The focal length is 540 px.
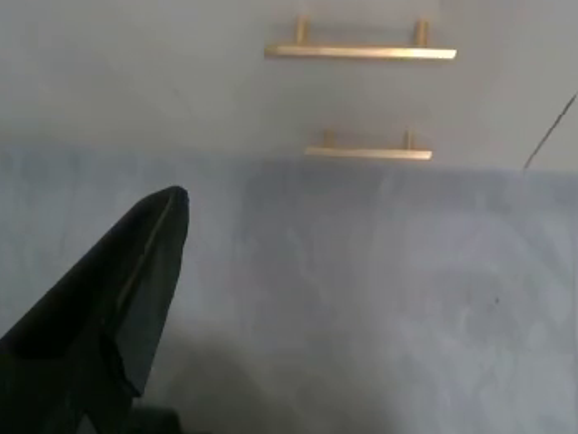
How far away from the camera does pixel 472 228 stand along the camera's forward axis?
0.799 m

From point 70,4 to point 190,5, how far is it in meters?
0.101

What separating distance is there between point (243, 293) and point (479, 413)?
393 millimetres

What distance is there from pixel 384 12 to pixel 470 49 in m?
0.097

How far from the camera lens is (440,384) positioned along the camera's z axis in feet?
2.563

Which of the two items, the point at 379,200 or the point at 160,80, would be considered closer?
the point at 160,80

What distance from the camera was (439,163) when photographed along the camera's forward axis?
31.34 inches

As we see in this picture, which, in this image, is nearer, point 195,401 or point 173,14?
point 173,14

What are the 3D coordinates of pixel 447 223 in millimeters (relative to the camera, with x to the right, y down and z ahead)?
(243, 10, 806)

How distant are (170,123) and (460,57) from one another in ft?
1.252

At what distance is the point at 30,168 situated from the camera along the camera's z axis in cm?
94.0

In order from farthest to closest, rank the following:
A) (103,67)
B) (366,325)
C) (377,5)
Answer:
1. (366,325)
2. (103,67)
3. (377,5)

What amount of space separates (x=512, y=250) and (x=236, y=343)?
0.438 m

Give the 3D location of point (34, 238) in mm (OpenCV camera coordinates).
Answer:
(-395, 34, 905)

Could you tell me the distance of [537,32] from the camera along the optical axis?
44.9cm

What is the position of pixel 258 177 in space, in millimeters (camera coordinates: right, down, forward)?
(-45, -63, 866)

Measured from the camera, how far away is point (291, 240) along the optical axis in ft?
2.755

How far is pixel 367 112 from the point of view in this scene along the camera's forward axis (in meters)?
0.632

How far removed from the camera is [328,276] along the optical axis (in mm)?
832

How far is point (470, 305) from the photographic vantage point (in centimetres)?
79.0

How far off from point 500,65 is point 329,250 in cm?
40.5

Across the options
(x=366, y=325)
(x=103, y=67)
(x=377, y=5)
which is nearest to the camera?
(x=377, y=5)

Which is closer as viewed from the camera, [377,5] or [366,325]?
[377,5]
